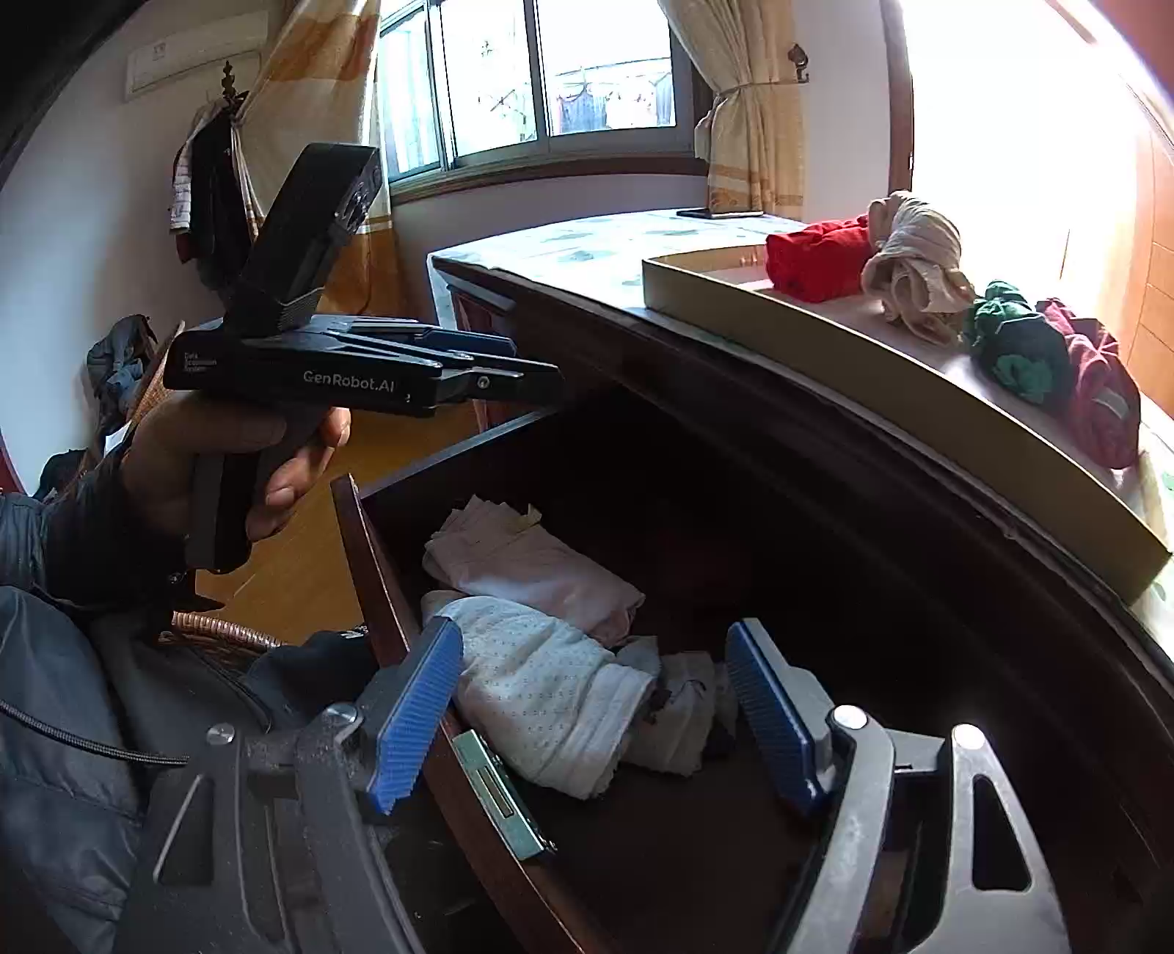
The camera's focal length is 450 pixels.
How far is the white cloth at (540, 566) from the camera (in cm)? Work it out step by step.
Actual size: about 13.7 cm
Opposite edges: (441, 529), (640, 604)
Size in pixels = sqrt((640 - 441)^2 + (604 - 529)^2) = 213 px
Distance from the camera = focal length * actual size / size in pixels = 450 * 13.7 / 213 = 28.9 cm
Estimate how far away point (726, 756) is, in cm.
19.7
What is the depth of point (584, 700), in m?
0.18
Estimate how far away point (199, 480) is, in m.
0.15
